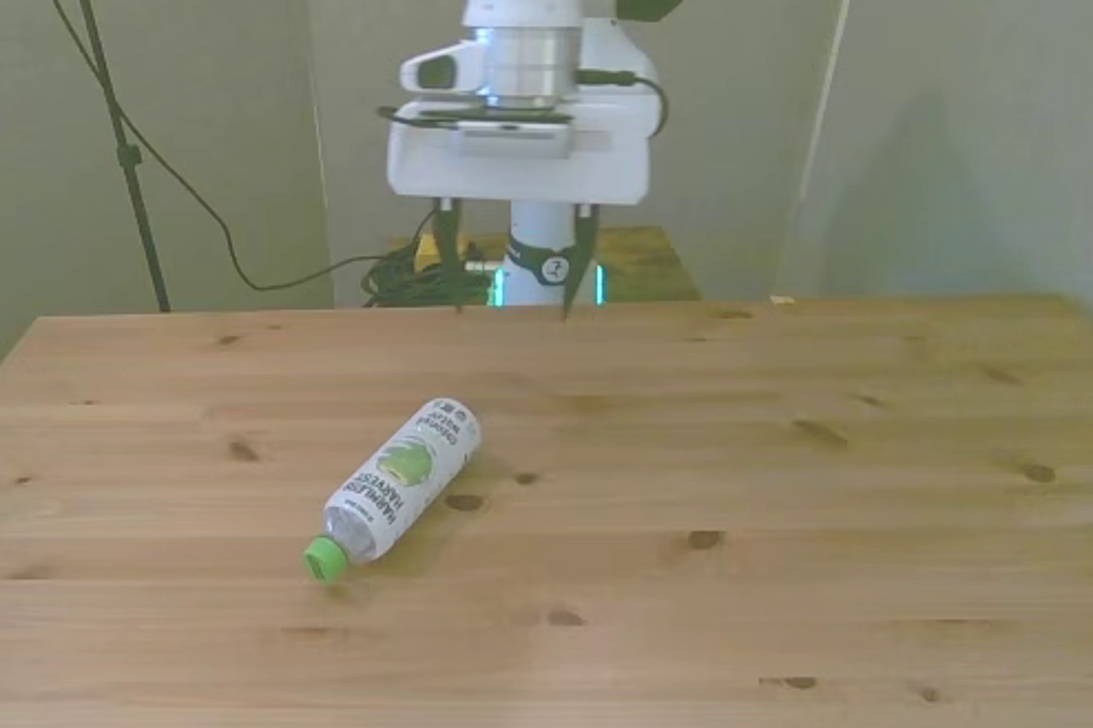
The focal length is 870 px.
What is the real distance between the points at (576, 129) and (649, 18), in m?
0.12
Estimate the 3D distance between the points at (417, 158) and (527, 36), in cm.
12.5
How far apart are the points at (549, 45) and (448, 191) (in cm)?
13.3
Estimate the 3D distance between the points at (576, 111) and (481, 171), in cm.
8.3
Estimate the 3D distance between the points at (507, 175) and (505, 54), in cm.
9.2
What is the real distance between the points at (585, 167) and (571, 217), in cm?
4.2
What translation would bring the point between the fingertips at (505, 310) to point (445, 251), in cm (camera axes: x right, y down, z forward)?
-5.0, -4.7, -2.0
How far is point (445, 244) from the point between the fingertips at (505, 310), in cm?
7.6
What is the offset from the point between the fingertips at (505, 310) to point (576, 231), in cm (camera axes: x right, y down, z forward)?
5.0, -5.8, -4.8
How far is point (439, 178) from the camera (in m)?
0.67
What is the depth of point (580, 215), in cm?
66.7
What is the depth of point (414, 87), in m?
0.64
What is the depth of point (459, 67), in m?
0.62
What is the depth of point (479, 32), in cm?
60.8
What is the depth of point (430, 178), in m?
0.67
